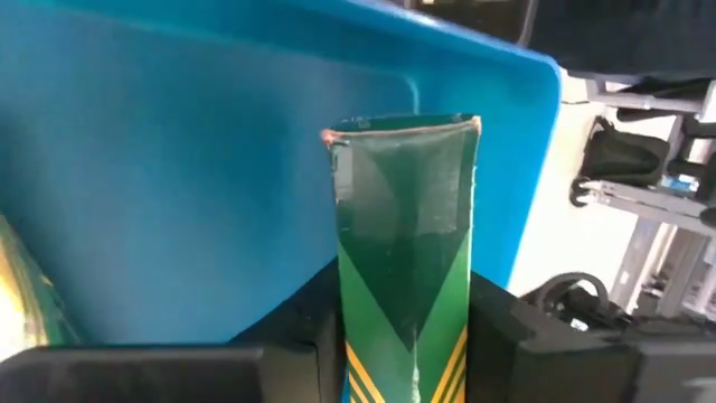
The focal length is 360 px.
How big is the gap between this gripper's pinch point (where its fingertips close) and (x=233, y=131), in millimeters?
77

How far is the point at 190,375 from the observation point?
0.035m

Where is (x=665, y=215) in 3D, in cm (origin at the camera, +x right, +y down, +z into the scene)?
(222.1, 7.6, 261.1)

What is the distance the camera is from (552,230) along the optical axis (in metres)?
2.452

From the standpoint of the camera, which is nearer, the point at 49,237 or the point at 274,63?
the point at 49,237

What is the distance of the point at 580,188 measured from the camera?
2.616m

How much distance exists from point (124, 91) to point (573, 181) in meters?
2.870

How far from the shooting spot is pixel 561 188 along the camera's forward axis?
2441mm

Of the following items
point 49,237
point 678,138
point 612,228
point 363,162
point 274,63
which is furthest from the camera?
point 612,228

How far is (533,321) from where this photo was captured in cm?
6.5

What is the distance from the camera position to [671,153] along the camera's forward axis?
241.9cm

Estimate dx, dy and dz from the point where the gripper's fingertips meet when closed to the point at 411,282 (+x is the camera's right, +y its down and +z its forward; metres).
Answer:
(-0.001, -0.004, -0.041)

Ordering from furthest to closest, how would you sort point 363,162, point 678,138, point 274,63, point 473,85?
point 678,138 > point 473,85 > point 274,63 > point 363,162

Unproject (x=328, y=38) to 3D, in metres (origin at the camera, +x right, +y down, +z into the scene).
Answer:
(-0.012, -0.064, 0.139)

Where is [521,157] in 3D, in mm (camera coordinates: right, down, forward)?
(66, -20, 148)

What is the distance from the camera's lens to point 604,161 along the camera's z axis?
258.4 centimetres

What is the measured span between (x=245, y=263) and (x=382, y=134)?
110mm

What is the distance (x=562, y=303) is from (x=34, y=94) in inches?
16.33

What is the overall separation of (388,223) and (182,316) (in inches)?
4.42

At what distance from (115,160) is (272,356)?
0.349 feet

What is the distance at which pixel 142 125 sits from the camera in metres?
0.114

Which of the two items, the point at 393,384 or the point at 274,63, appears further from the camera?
the point at 274,63

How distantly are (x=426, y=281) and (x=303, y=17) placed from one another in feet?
0.340

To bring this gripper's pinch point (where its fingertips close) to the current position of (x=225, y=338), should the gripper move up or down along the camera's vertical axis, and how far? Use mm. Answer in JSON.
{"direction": "down", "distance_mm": 38}

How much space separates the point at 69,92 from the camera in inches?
3.97

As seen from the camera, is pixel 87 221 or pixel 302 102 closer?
pixel 87 221

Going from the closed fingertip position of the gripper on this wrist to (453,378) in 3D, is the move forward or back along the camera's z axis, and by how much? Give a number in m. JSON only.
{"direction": "back", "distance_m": 0.034}
